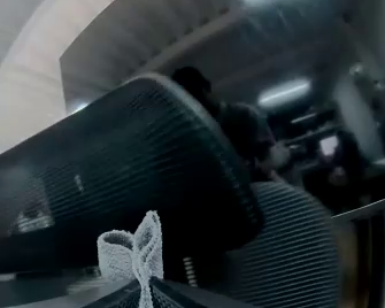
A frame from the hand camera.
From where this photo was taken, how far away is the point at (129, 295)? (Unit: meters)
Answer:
0.072 meters
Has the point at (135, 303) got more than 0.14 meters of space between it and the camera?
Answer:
no
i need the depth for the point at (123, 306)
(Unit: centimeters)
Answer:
6.4 centimeters
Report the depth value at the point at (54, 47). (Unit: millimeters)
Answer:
1372 millimeters
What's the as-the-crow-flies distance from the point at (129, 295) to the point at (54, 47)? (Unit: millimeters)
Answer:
2238 millimeters
